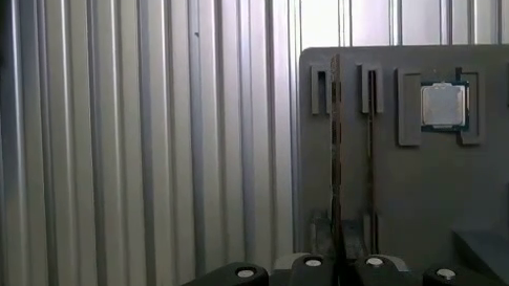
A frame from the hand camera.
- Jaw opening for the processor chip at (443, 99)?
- 3.2 centimeters
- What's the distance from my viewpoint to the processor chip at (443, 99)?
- 30.5 centimeters
